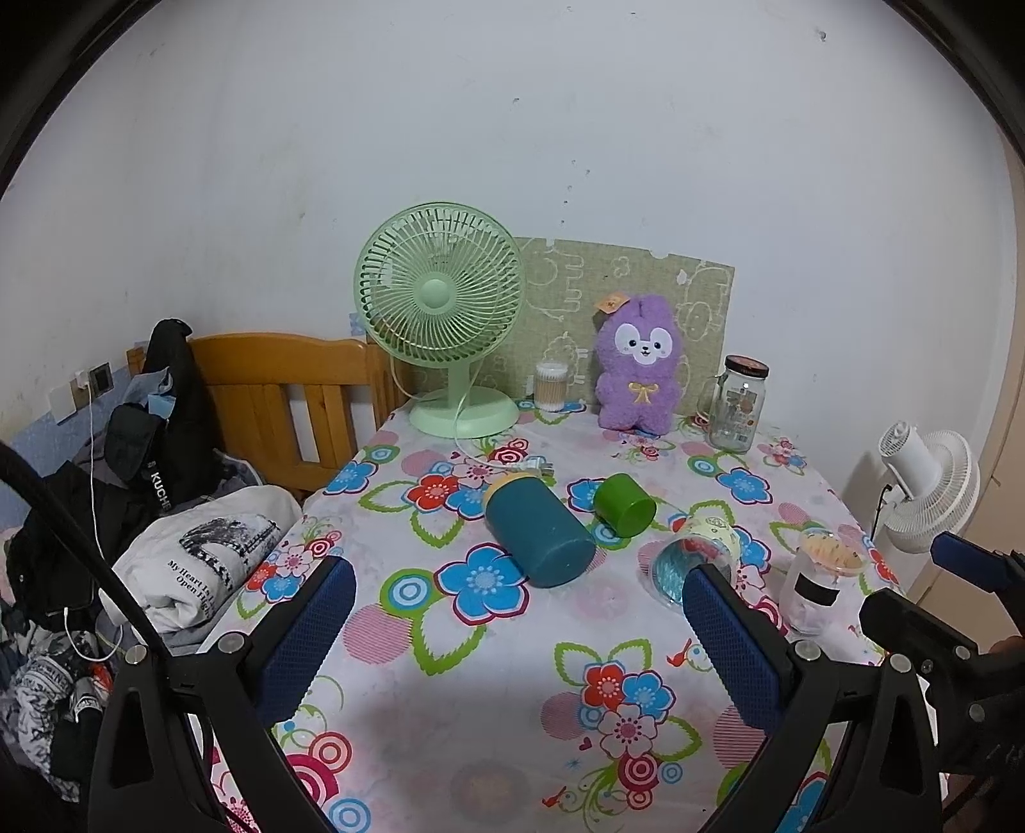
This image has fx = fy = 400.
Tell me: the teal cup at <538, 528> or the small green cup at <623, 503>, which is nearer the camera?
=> The teal cup.
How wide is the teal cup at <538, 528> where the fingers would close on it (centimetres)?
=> Approx. 6.5 centimeters.
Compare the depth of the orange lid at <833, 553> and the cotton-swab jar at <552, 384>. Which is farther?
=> The cotton-swab jar.
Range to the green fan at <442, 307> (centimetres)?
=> Approx. 43.9 centimeters.
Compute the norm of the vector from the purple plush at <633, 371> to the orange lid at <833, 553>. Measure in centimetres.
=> Approx. 39.1 centimeters.
